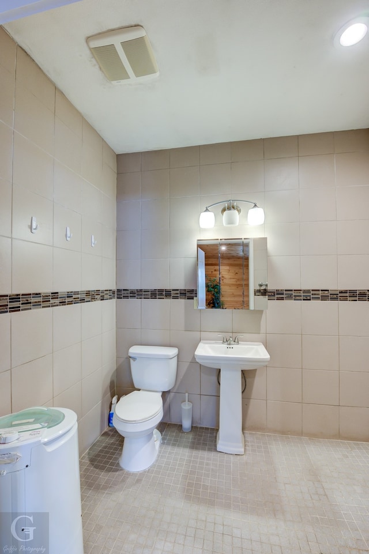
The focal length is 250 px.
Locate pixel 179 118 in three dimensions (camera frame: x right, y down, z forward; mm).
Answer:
(-37, -1208, 1913)

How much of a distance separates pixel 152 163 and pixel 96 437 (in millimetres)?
2423

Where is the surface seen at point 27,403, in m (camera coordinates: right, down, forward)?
(-0.85, 0.69, 1.36)

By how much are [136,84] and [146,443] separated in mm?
2363

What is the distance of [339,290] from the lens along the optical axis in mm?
2049

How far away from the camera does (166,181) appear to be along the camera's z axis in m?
2.33

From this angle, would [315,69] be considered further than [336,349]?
No

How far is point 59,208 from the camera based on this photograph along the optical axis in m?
1.63

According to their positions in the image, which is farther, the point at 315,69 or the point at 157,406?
the point at 157,406

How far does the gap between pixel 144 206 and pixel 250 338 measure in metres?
1.54

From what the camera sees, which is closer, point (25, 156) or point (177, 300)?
point (25, 156)

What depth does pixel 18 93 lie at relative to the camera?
4.34 ft

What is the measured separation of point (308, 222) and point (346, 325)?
2.92 ft

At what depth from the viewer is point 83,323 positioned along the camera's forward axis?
1.88m

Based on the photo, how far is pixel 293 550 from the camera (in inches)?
47.6

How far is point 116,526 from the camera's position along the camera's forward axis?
1.33 meters

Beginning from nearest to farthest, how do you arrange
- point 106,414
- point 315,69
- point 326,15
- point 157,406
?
point 326,15
point 315,69
point 157,406
point 106,414

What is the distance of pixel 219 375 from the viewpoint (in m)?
2.15

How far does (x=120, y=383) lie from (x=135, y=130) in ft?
7.34

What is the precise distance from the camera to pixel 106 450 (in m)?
1.90

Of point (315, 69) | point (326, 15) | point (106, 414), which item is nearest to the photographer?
point (326, 15)

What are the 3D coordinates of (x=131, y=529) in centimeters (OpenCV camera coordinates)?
(-28, 132, 131)

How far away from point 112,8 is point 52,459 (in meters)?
1.97
